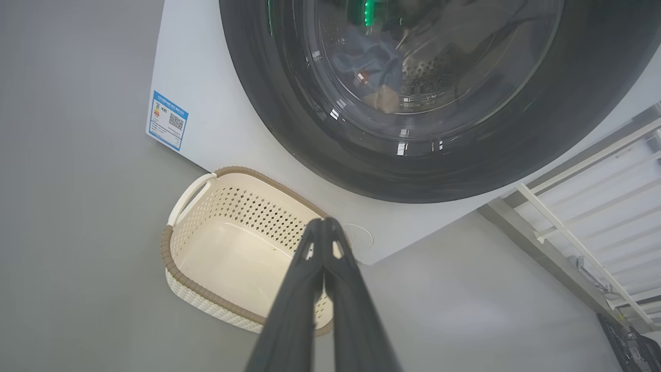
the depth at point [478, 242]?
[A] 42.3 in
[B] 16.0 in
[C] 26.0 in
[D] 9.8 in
[A]
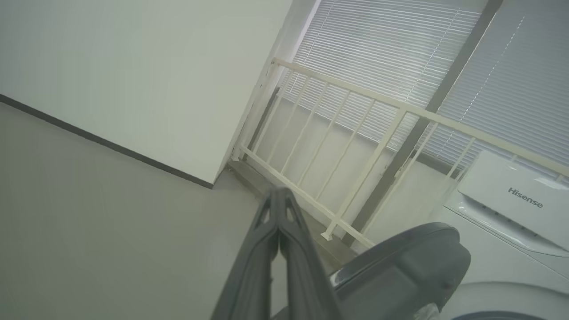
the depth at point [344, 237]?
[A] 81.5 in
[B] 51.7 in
[B]
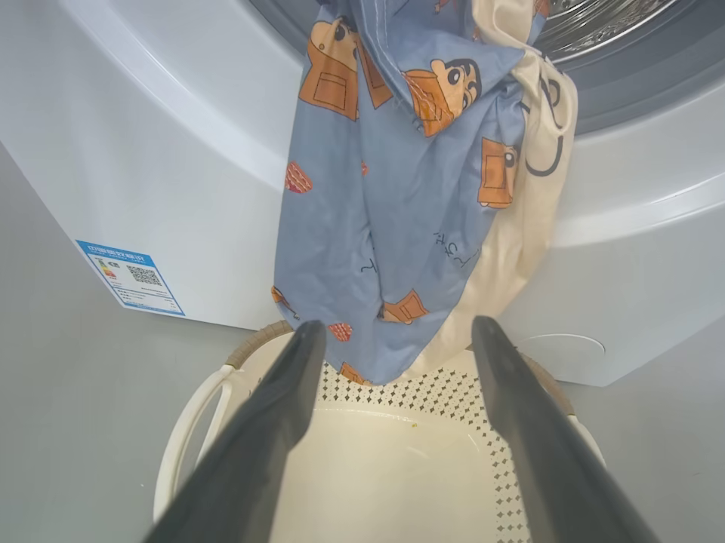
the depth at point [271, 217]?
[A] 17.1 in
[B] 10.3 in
[B]
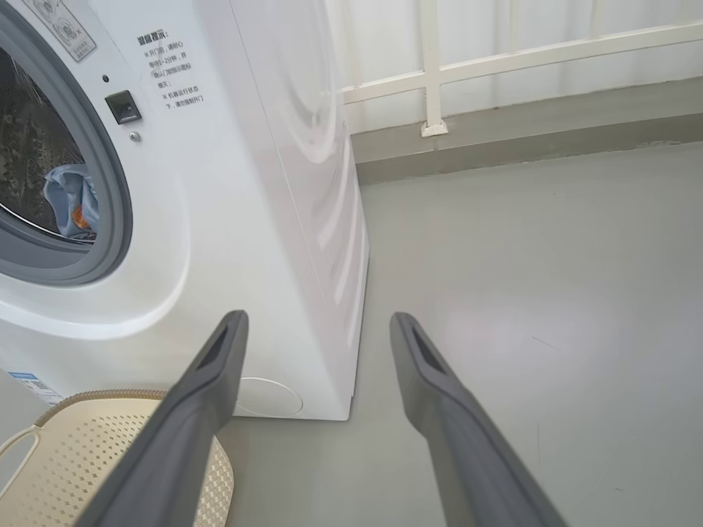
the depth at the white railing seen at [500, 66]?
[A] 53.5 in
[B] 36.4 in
[B]
